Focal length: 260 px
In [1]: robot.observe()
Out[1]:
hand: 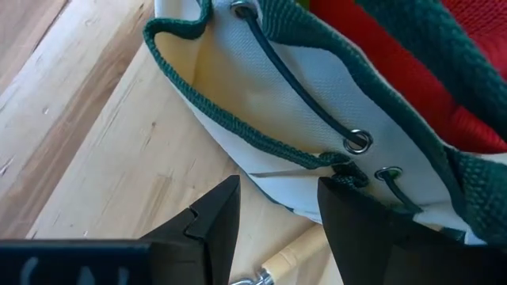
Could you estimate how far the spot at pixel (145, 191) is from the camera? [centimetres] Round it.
17 cm

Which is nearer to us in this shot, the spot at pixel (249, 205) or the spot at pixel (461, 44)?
the spot at pixel (461, 44)

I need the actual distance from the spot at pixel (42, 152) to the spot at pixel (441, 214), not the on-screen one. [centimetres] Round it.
19 cm

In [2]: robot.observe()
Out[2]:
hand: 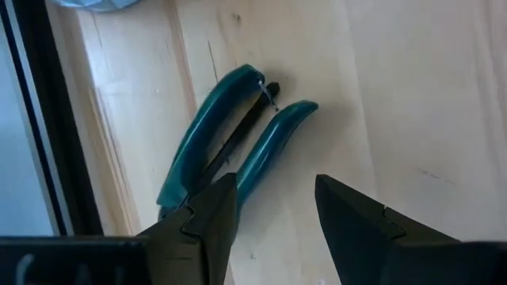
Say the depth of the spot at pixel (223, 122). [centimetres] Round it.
15 cm

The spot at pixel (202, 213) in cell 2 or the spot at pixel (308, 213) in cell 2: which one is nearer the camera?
the spot at pixel (202, 213) in cell 2

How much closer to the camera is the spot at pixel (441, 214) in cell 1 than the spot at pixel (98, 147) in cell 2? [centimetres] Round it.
10 cm

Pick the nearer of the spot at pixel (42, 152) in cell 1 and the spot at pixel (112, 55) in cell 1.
the spot at pixel (42, 152) in cell 1

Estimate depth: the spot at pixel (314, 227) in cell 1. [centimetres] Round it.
22 cm

